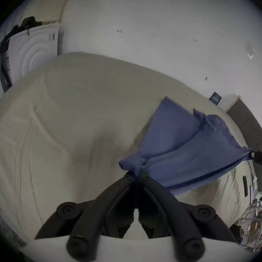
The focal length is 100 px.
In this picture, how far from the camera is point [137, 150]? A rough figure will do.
22 cm
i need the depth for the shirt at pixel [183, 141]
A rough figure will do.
23 cm
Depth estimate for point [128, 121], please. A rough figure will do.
27 cm
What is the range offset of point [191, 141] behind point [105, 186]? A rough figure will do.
7 cm
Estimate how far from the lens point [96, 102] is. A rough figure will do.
28 cm
